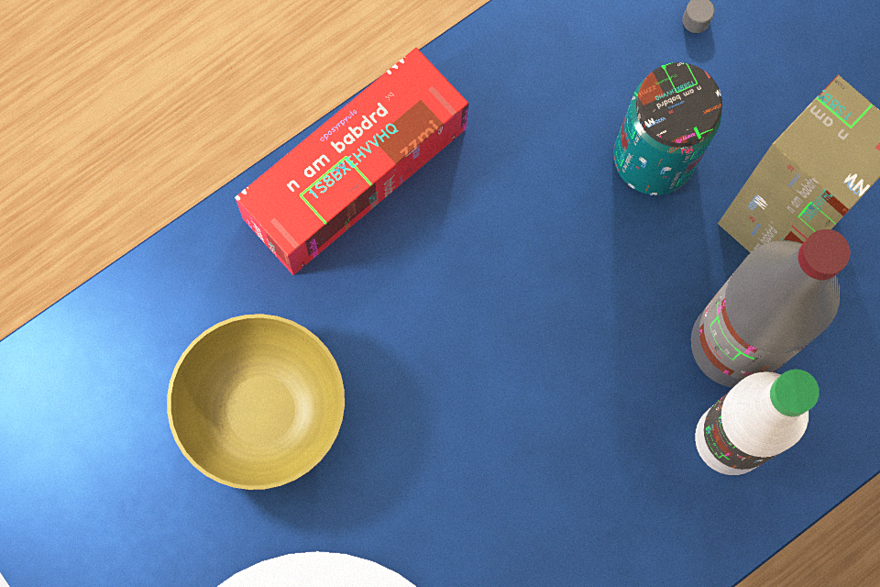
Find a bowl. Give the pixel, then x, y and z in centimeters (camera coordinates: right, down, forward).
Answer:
(256, 402), at (-14.9, 8.8, 133.3)

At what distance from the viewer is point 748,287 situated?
1158 mm

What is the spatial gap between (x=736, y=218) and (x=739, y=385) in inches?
7.33

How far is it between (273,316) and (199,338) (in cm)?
6.1

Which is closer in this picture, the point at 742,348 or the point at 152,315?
the point at 742,348

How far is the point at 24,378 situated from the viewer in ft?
4.390

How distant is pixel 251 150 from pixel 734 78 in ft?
2.628

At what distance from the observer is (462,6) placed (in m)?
2.092

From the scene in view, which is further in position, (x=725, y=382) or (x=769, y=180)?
(x=725, y=382)

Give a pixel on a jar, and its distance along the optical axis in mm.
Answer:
[667, 128], 1250 mm

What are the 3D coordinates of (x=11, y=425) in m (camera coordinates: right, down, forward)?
(-0.347, 0.107, 1.329)

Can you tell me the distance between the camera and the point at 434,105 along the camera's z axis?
132.7 centimetres

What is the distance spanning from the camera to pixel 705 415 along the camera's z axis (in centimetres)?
131.4

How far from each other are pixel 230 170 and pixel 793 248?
1.032m

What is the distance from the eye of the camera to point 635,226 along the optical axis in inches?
54.20

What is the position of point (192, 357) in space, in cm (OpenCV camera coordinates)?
(-19.7, 5.1, 130.4)

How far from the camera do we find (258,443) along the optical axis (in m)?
1.326

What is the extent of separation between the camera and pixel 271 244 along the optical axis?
1.330 m
